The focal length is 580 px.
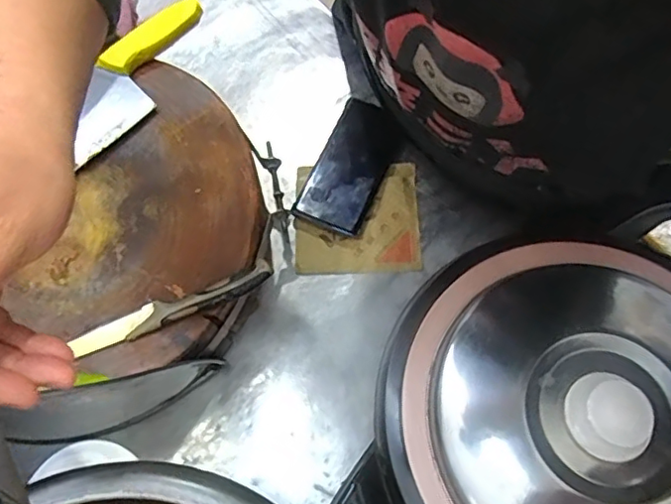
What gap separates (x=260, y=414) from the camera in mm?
541

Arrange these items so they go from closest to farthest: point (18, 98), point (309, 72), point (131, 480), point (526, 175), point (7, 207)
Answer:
1. point (7, 207)
2. point (18, 98)
3. point (131, 480)
4. point (526, 175)
5. point (309, 72)

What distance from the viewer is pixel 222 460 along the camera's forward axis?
528mm

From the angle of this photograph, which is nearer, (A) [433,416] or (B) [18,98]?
(B) [18,98]

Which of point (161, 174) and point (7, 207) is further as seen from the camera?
point (161, 174)

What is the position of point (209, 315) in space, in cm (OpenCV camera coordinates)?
(-10.6, 5.3, 48.9)

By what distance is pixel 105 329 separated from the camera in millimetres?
480

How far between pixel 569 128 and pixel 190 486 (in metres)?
0.287

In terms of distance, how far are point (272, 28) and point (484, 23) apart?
469 millimetres

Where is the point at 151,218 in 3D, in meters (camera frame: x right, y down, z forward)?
(-0.167, -0.030, 0.526)

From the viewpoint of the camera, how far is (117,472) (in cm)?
31.2

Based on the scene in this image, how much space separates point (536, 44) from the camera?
11.29 inches

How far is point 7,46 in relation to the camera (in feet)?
0.898

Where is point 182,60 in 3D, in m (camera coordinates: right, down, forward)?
(-0.183, -0.230, 0.696)

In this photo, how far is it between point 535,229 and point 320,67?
0.324 meters

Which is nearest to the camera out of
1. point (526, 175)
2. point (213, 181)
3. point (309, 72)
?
point (526, 175)

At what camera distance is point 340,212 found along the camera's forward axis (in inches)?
23.95

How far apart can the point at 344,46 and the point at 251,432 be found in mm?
457

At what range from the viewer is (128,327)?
0.480 m

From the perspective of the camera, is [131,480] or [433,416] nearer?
[131,480]

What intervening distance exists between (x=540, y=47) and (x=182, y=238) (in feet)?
1.117

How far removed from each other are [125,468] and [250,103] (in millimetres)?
470

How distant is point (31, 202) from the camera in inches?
9.48
